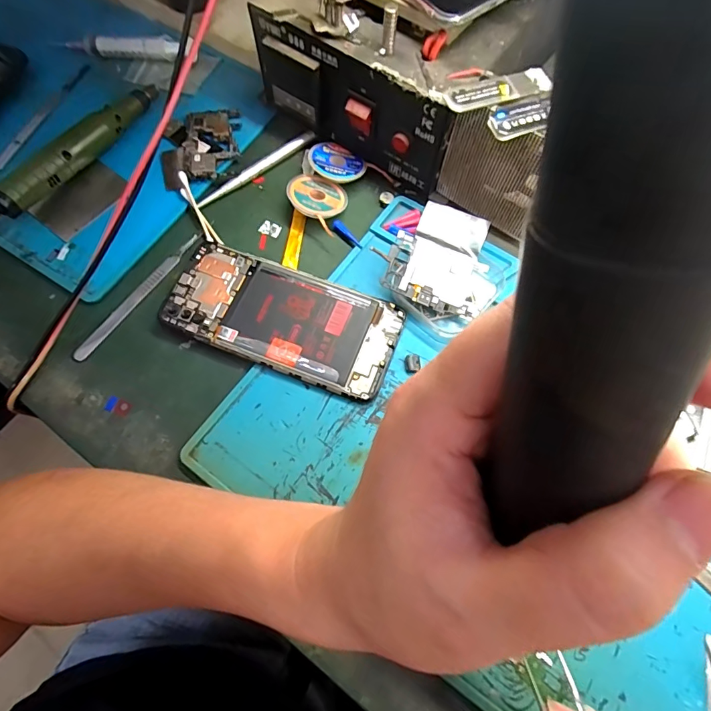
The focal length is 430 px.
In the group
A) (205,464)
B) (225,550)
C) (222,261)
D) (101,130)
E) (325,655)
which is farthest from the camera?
(101,130)

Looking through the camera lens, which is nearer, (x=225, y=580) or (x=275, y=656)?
(x=225, y=580)

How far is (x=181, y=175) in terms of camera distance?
32.9cm

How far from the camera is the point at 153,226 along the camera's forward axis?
324 mm

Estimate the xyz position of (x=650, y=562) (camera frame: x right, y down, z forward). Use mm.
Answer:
(53, 37, 76)

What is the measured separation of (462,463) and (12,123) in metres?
0.498

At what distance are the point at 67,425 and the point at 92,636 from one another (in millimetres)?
325

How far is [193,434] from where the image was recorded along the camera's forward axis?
269 mm

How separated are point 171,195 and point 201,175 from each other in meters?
0.028

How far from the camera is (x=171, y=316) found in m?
0.292

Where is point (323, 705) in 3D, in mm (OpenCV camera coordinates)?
(-30, 331, 405)

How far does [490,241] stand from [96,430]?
0.302m

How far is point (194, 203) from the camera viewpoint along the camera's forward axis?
327mm

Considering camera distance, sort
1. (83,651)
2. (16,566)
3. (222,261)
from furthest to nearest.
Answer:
(83,651), (222,261), (16,566)

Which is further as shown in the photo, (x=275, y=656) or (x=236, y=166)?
(x=275, y=656)

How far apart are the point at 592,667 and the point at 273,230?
1.107 ft

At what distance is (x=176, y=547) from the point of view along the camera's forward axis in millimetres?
168

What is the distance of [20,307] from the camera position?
0.299 metres

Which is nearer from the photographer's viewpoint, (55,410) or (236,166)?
(55,410)

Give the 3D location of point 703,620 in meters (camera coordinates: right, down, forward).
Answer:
(0.189, 0.144, 0.232)

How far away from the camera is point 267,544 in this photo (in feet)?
0.514

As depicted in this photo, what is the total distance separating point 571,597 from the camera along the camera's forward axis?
0.257 feet
